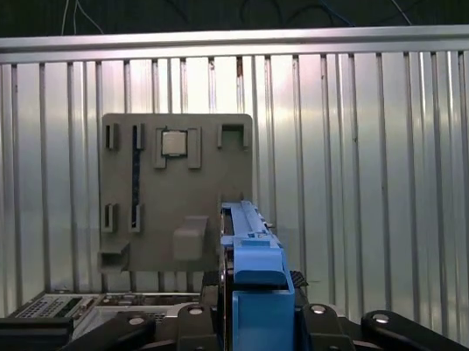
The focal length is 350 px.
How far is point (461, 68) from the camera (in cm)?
49.8
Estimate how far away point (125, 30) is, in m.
1.336
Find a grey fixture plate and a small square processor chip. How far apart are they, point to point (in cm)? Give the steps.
Grey fixture plate: pixel (125, 202), depth ≈ 47.6 cm
Small square processor chip: pixel (174, 142), depth ≈ 47.1 cm
Difference in the image plane ≈ 10.6 cm
Depth difference = 47.6 − 47.1 = 0.5 cm
Distance = √(difference in the image plane² + depth difference²) = √(10.6² + 0.5²) = 10.6 cm
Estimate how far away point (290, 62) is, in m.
0.494
